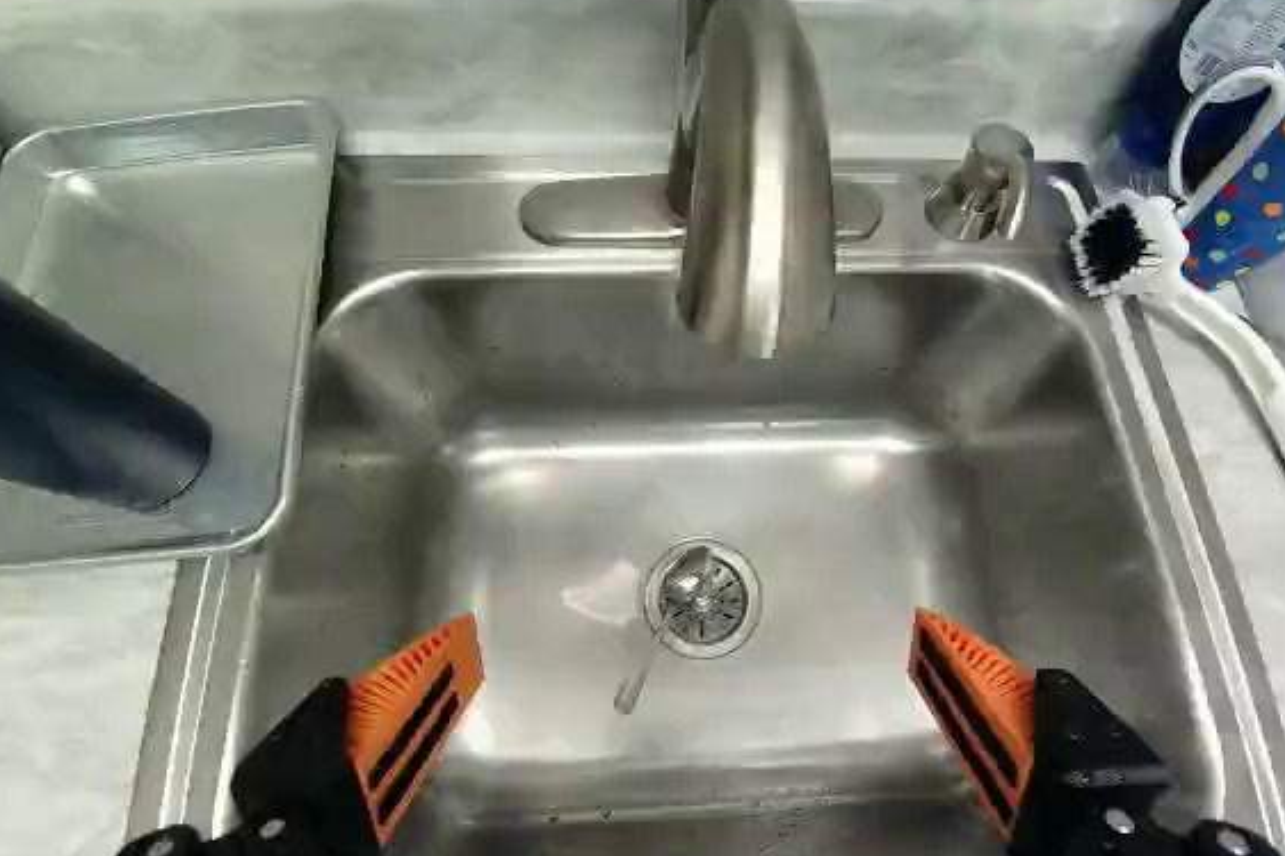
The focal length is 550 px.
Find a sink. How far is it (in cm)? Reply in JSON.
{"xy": [964, 464], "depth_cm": 52.5}
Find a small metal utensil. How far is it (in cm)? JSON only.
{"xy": [665, 631], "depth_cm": 51.3}
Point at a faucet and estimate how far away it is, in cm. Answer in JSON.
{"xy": [761, 179], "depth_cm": 15.7}
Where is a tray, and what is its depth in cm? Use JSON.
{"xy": [179, 275], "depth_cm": 36.0}
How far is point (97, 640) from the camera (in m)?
0.29
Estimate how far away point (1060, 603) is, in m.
0.41
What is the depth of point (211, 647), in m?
0.29
